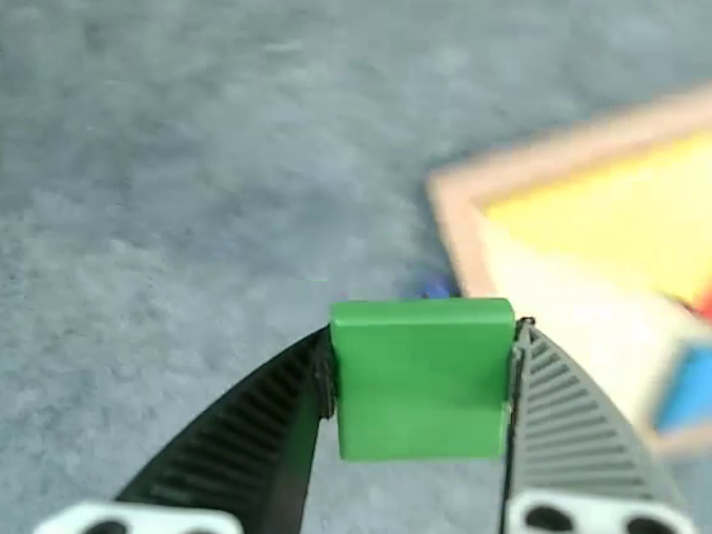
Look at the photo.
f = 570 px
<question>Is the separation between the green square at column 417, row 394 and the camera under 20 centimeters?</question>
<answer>Yes</answer>
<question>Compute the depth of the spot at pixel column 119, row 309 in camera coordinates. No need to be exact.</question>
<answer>18 centimeters</answer>
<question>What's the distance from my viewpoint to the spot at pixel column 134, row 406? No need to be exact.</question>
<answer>20 centimeters</answer>
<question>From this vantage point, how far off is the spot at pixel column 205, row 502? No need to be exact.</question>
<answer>8 centimeters</answer>
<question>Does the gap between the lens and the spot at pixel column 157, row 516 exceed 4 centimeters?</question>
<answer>Yes</answer>
